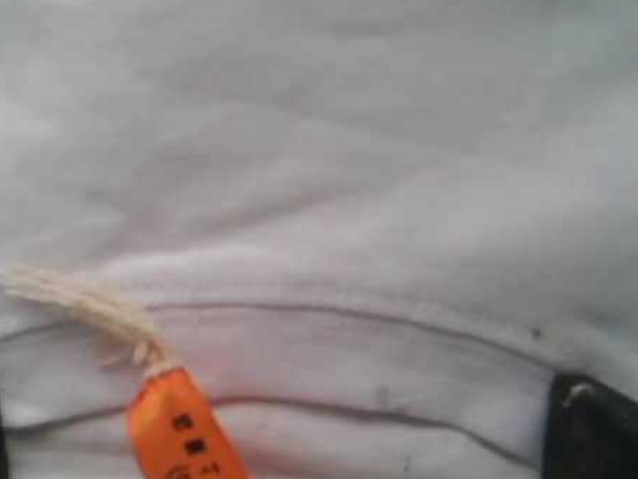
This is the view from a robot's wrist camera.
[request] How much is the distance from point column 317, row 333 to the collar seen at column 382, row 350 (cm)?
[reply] 1.2 centimeters
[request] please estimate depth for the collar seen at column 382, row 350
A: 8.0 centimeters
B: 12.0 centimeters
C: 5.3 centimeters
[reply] B
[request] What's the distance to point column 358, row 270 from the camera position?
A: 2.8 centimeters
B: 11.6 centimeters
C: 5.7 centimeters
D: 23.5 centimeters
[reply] B
